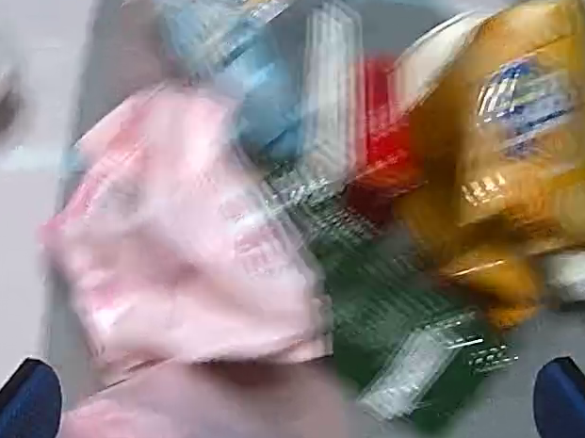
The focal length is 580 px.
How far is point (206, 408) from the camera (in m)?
0.16
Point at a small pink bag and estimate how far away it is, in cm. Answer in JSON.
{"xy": [174, 252], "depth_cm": 20.9}
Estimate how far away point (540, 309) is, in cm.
28.7
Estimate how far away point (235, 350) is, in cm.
19.2
